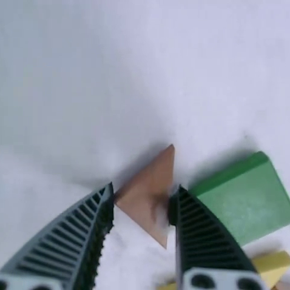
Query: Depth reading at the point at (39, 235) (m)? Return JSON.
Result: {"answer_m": 0.093}
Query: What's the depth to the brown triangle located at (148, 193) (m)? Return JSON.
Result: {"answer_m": 0.120}
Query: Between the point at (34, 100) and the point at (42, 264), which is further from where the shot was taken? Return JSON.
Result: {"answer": "point at (34, 100)"}
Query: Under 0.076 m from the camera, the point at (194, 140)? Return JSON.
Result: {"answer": false}
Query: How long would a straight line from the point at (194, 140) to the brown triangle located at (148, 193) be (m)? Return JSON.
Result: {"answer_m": 0.031}
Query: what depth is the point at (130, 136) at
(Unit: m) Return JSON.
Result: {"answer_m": 0.118}
